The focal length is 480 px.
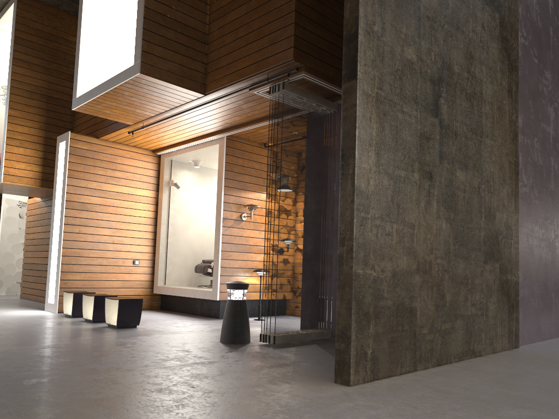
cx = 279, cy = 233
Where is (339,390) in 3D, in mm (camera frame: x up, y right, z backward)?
(-1113, 424, -3432)

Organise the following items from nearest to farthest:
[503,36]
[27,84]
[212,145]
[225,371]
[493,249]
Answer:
[225,371], [493,249], [503,36], [212,145], [27,84]

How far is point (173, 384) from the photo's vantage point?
3.42 m

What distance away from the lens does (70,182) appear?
824 cm

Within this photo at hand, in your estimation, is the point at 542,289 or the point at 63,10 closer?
the point at 542,289

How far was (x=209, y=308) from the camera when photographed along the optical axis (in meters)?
8.24

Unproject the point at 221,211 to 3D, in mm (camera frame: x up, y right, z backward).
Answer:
(364, -943, -7913)

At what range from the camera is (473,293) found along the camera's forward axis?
502 centimetres

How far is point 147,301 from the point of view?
9.17 m

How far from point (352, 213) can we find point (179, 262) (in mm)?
6389

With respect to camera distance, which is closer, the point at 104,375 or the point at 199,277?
the point at 104,375

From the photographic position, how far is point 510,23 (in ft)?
19.6

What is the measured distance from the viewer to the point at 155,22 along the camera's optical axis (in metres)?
5.81

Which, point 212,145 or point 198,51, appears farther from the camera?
point 212,145

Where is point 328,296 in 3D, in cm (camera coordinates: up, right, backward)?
(-78, 61, -597)

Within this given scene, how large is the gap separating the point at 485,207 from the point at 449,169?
2.90ft

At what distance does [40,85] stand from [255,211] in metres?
4.76

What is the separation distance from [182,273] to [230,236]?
78.8 inches

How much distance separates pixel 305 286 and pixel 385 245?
6.31 feet

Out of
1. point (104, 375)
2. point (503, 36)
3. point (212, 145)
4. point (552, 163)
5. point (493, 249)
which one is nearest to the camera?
point (104, 375)

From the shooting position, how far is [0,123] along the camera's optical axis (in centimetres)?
990

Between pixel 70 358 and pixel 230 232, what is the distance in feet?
13.4

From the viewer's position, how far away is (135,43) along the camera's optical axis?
226 inches
